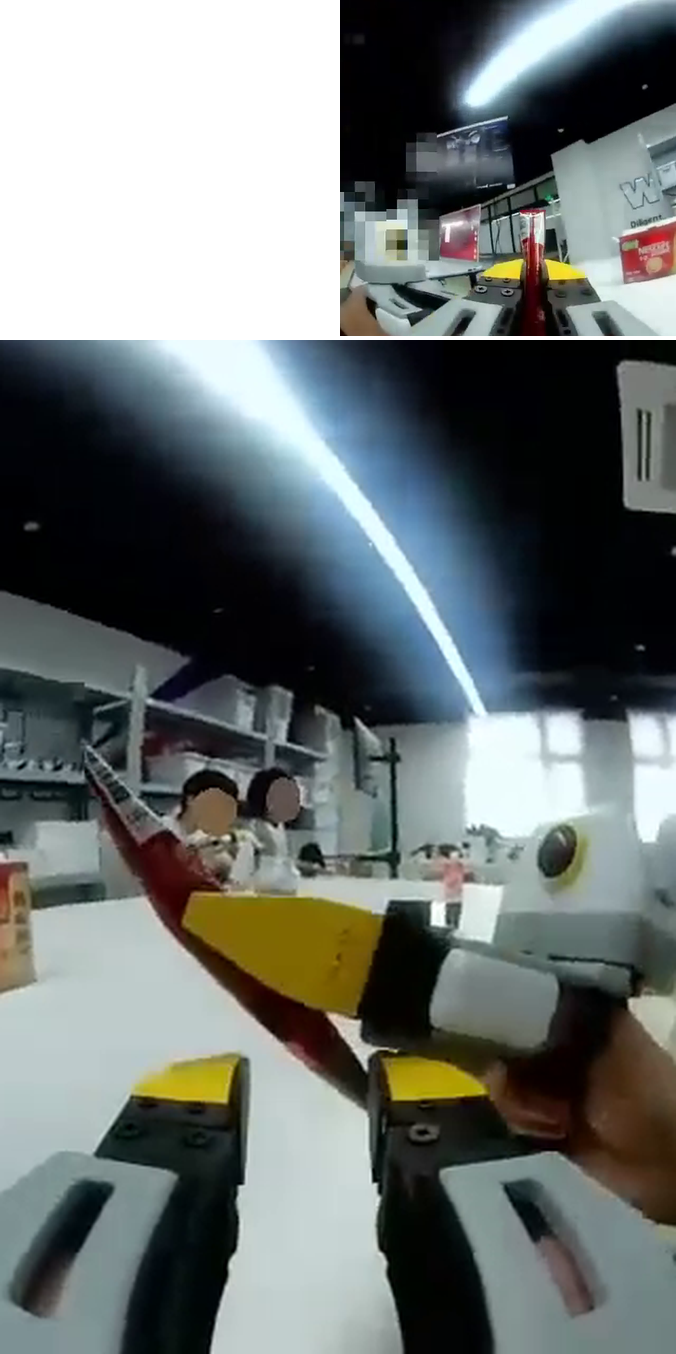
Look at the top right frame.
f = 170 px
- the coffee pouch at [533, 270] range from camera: 0.10 metres
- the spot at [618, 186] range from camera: 2.28 metres
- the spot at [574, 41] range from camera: 1.36 metres
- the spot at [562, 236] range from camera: 2.45 metres
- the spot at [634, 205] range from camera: 2.02 metres
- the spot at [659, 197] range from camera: 1.73 metres
